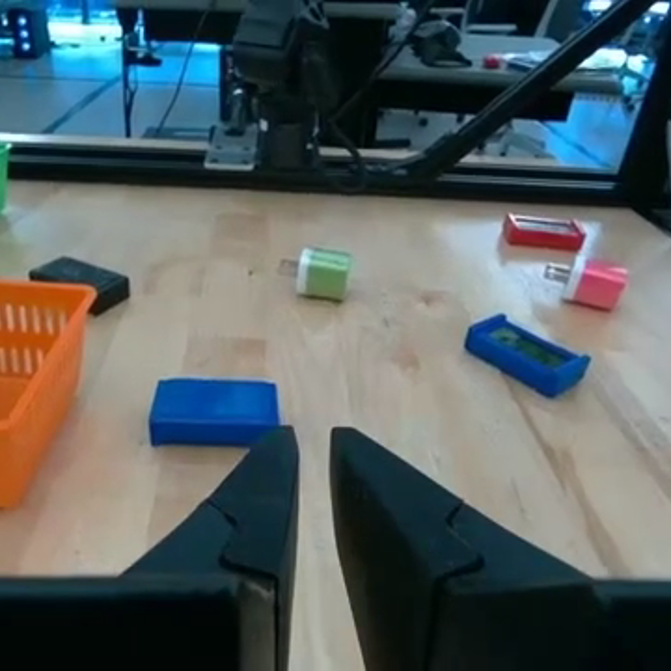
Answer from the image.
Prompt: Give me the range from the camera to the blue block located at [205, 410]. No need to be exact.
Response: around 29 centimeters

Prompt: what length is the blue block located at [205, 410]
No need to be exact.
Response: around 6 centimeters

